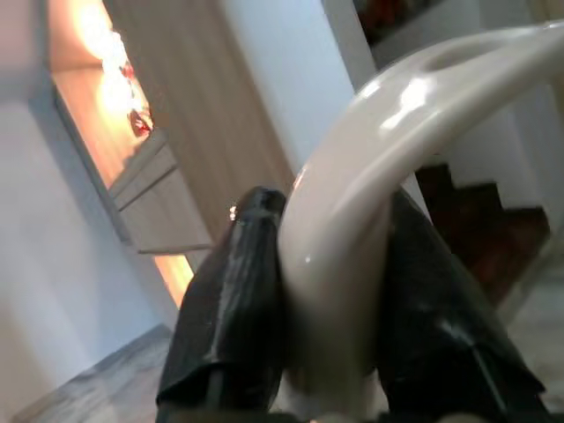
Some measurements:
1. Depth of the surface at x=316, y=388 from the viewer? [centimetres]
~6.7 centimetres
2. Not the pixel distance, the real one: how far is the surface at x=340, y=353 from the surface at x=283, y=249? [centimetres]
~2.1 centimetres
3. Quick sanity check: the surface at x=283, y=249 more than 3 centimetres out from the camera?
yes
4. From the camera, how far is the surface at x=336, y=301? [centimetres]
~6.0 centimetres
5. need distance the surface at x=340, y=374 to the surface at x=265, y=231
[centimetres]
~3.0 centimetres
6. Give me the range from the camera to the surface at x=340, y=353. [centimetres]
~6.3 centimetres
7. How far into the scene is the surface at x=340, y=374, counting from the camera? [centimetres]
~6.5 centimetres
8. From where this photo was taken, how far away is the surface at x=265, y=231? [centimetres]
~6.7 centimetres
